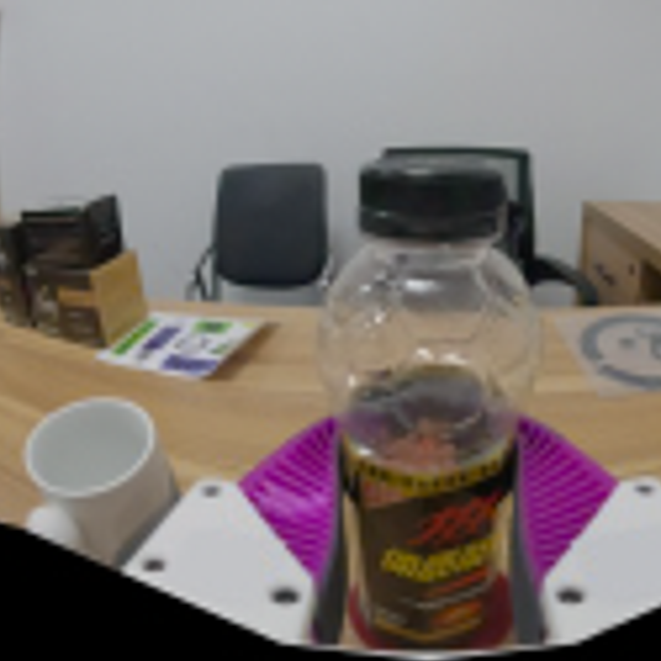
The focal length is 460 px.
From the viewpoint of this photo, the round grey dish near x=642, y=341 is 17in away.
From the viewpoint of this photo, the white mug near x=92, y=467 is 10in away.
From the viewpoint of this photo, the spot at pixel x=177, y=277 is 75in away.
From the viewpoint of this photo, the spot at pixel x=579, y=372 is 16in away.
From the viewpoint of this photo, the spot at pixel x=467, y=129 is 56in away.
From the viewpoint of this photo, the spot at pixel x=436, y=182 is 3in away.
